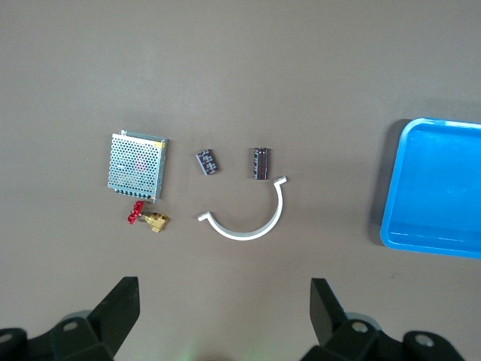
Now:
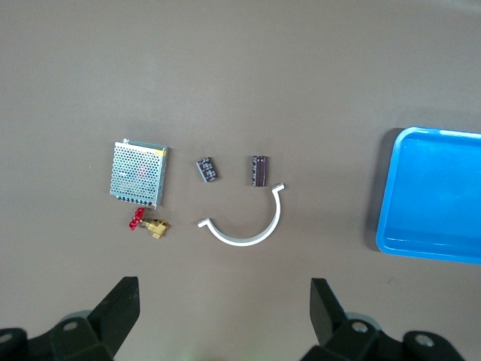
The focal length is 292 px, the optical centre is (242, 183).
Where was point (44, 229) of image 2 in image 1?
[42, 222]
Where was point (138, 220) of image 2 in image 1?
[137, 214]
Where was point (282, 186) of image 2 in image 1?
[284, 179]
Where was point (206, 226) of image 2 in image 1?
[206, 219]
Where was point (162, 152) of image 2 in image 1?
[161, 144]
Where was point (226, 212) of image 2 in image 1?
[227, 205]
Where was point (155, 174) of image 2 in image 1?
[153, 166]
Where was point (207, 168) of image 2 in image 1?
[207, 160]
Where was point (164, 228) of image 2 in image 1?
[163, 222]
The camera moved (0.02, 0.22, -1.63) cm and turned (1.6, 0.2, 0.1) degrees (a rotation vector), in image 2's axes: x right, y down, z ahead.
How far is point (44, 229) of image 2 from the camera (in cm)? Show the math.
Match in image 1: (42, 222)
Lens distortion: small
Corrected for the turn = (42, 222) rotated by (-1.6, -0.2, -0.1) degrees = (40, 231)
Shift in x = 40 − 44 = -4 px, too small to triangulate
Estimated depth ≈ 65.6 cm
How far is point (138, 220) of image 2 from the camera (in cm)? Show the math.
Match in image 1: (137, 214)
Lens distortion: small
Corrected for the turn = (137, 214) rotated by (-1.6, -0.2, -0.1) degrees = (136, 223)
Shift in y = 223 − 220 = 3 px, too small to triangulate
Estimated depth ≈ 61.0 cm
